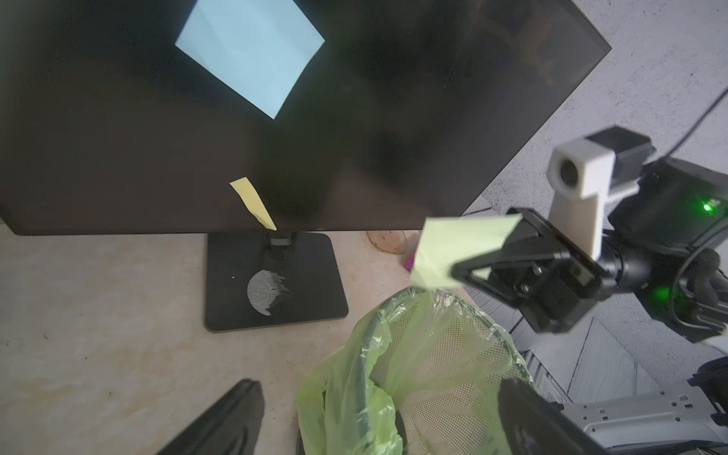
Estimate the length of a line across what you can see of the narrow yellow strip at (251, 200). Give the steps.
Real span ≈ 7.3 cm
Edge pixels: (237, 179), (272, 230)
Span in pixels = √((272 - 237)² + (230 - 179)²) = 62 px
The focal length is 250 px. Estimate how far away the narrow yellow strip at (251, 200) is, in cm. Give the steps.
Depth = focal length × real span / span in pixels = 250 × 7.3 / 62 = 29.4 cm
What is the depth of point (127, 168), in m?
0.228
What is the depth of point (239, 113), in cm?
23.1
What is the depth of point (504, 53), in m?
0.285
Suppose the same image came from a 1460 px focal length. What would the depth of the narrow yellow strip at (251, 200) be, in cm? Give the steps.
Depth = focal length × real span / span in pixels = 1460 × 7.3 / 62 = 171.9 cm
